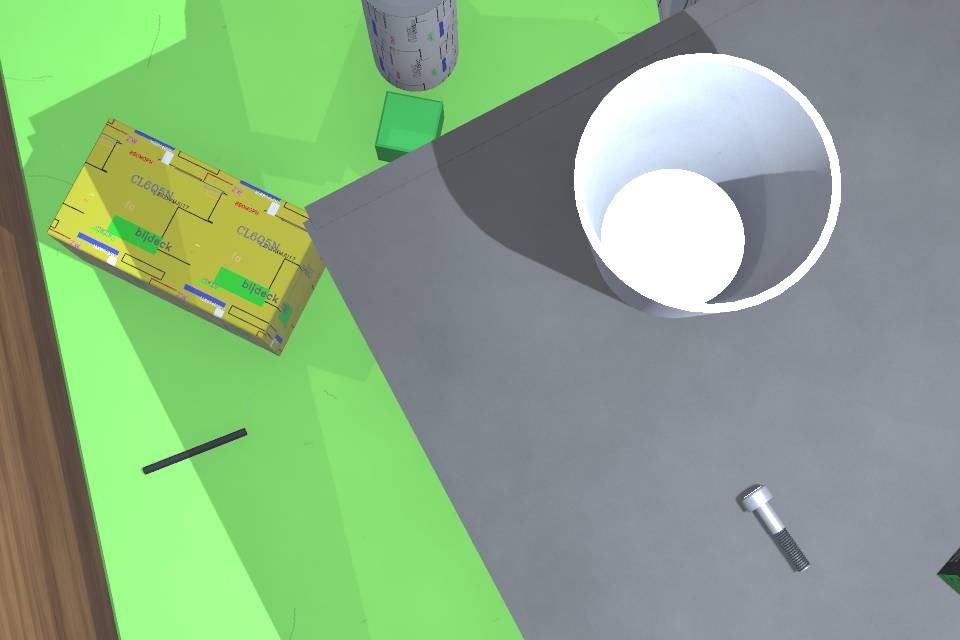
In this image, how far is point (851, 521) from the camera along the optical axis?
0.568 meters

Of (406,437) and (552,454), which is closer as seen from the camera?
(552,454)

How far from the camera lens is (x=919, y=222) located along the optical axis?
0.587 meters

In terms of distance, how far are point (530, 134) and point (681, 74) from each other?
0.100 metres

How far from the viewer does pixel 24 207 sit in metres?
0.972

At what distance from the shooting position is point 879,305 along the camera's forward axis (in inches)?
22.91

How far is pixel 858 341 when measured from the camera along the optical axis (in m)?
0.580

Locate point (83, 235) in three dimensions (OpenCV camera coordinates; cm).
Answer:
(-22.1, -4.7, 81.0)

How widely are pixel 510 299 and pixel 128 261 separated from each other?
307 millimetres

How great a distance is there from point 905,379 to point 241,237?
1.272 ft

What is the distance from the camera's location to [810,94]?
59.6cm

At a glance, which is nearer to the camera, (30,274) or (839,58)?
(839,58)

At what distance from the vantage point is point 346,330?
2.879 ft

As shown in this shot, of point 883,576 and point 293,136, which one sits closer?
point 883,576

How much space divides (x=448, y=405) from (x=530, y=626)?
9.2 centimetres

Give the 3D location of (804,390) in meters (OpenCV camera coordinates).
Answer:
(0.129, 0.028, 0.576)

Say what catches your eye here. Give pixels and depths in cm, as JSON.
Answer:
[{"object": "cup", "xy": [705, 186], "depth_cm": 58.6}]

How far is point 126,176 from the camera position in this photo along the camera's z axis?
81.5 centimetres
